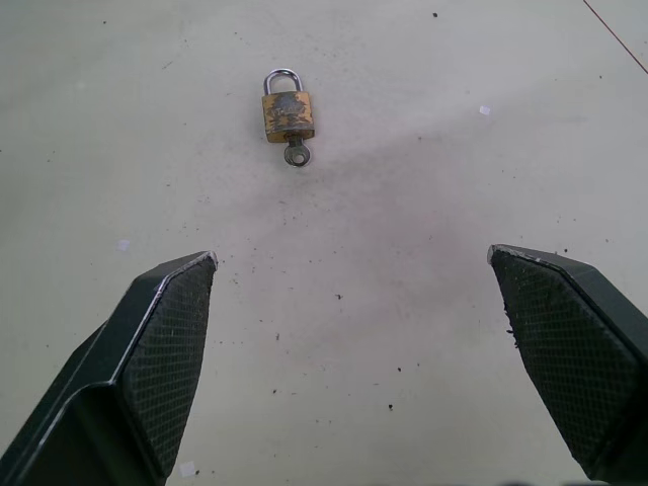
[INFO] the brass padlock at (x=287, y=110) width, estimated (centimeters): 2.3
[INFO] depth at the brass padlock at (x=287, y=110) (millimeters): 201
